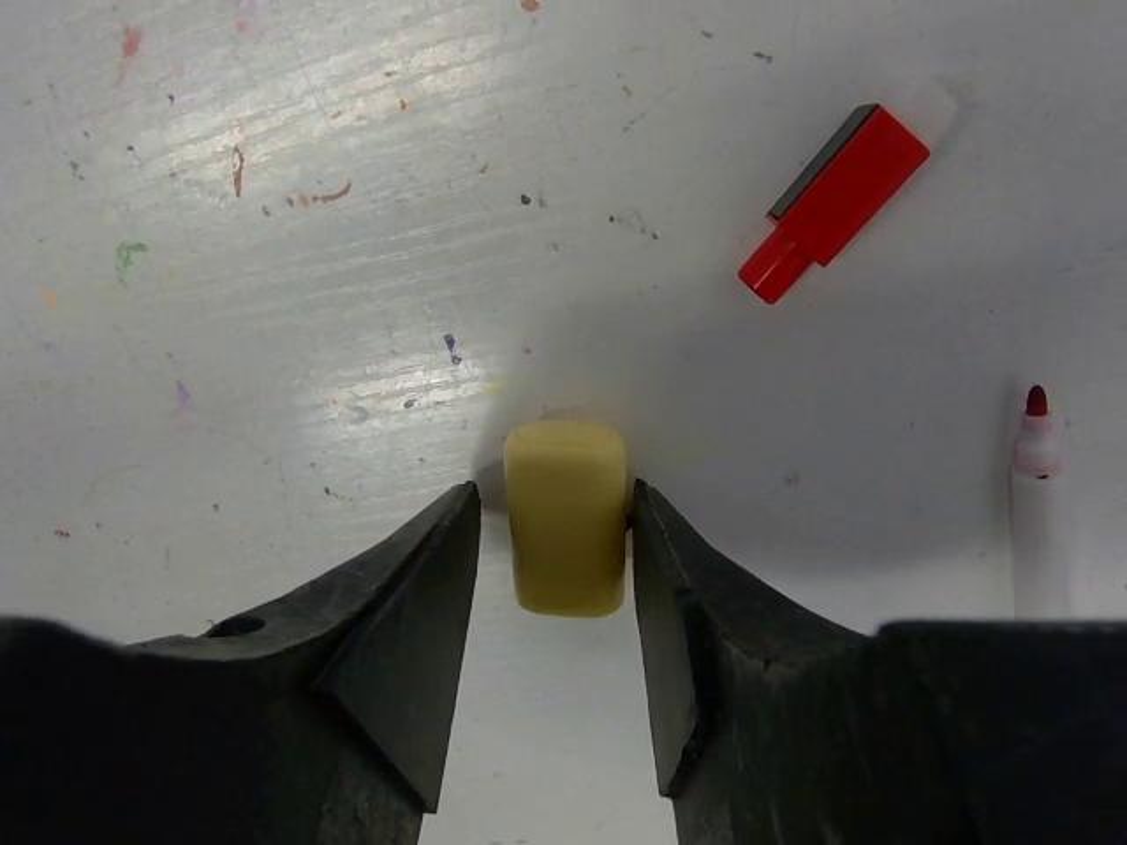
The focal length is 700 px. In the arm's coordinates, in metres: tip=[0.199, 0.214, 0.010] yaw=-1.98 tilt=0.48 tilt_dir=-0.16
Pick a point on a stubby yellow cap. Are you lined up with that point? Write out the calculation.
Stubby yellow cap: pixel (566, 520)
Spot straight below the gripper: (552, 504)
Offset right in the picture ~ 0.005 m
Offset up in the picture ~ 0.003 m
Picture right, in the arm's axes = (cos(yaw), sin(yaw)) = (cos(-1.98), sin(-1.98)) = (-0.398, -0.917)
Picture up, in the arm's axes = (-sin(yaw), cos(yaw)) = (0.917, -0.398)
Move = offset right * picture right + offset up * picture up = 0.005 * (-0.398, -0.917) + 0.003 * (0.917, -0.398) = (0.001, -0.006) m
Goal = tip + move = (0.199, 0.214) + (0.001, -0.006) = (0.200, 0.208) m
Distance to move = sqrt(0.001**2 + (-0.006)**2) = 0.006 m
Lined up (within 0.02 m)? 0.006 < 0.02, so yes
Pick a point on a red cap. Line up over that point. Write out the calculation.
Red cap: pixel (833, 203)
Spot straight below the gripper: (552, 504)
Offset right in the picture ~ 0.049 m
Offset up in the picture ~ 0.064 m
Picture right, in the arm's axes = (cos(yaw), sin(yaw)) = (cos(-1.98), sin(-1.98)) = (-0.398, -0.917)
Picture up, in the arm's axes = (-sin(yaw), cos(yaw)) = (0.917, -0.398)
Move = offset right * picture right + offset up * picture up = 0.049 * (-0.398, -0.917) + 0.064 * (0.917, -0.398) = (0.039, -0.070) m
Goal = tip + move = (0.199, 0.214) + (0.039, -0.070) = (0.238, 0.144) m
Distance to move = sqrt(0.039**2 + (-0.070)**2) = 0.080 m
Lined up before the move (within 0.02 m)? 0.080 >= 0.02, so no
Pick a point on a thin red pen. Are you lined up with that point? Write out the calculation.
Thin red pen: pixel (1036, 502)
Spot straight below the gripper: (552, 504)
Offset right in the picture ~ 0.098 m
Offset up in the picture ~ 0.005 m
Picture right, in the arm's axes = (cos(yaw), sin(yaw)) = (cos(-1.98), sin(-1.98)) = (-0.398, -0.917)
Picture up, in the arm's axes = (-sin(yaw), cos(yaw)) = (0.917, -0.398)
Move = offset right * picture right + offset up * picture up = 0.098 * (-0.398, -0.917) + 0.005 * (0.917, -0.398) = (-0.034, -0.092) m
Goal = tip + move = (0.199, 0.214) + (-0.034, -0.092) = (0.165, 0.122) m
Distance to move = sqrt((-0.034)**2 + (-0.092)**2) = 0.098 m
Lined up (within 0.02 m)? 0.098 >= 0.02, so no
